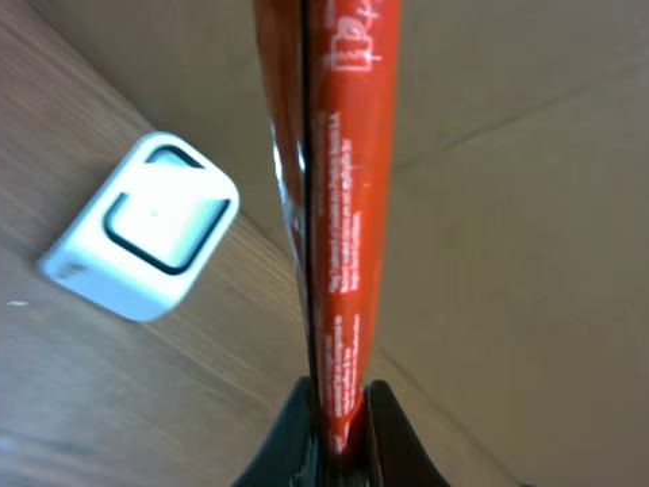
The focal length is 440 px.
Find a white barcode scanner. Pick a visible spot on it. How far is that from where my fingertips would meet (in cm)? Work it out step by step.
Where the fingertips would meet: pixel (348, 402), depth ≈ 9.5 cm
White barcode scanner: pixel (129, 256), depth ≈ 29.8 cm
Ahead = object depth − fingertip depth = 29.8 − 9.5 = 20.3 cm
Right of the fingertips ≈ -15.0 cm
Down from the fingertips ≈ -2.5 cm
Straight-line distance = √(ahead² + right² + down²) = √(20.3² + (-15.0)² + (-2.5)²) = 25.4 cm
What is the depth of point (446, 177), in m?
0.37
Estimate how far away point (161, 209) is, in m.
0.31
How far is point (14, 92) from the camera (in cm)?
32.8
